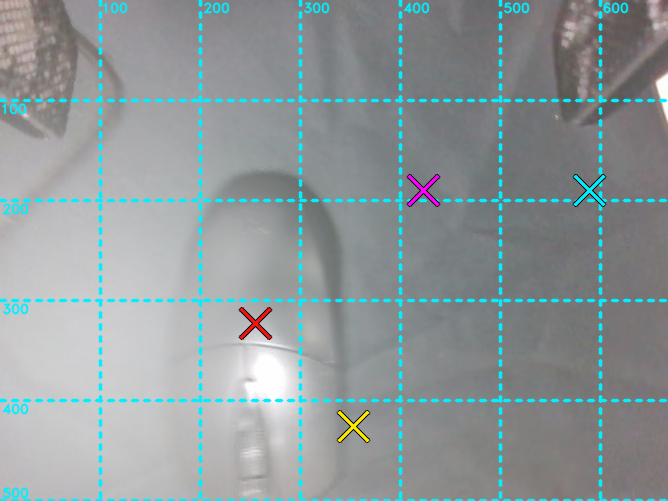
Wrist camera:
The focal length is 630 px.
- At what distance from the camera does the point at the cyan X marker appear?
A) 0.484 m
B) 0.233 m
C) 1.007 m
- B
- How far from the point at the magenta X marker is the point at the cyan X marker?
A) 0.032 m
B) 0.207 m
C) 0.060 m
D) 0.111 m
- C
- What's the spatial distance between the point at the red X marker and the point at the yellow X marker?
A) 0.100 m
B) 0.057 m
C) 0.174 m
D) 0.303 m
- B
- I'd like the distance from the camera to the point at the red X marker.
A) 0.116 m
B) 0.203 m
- B
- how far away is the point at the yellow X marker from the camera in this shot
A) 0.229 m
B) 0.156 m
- A
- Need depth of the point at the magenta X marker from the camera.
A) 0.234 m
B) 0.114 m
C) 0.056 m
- A
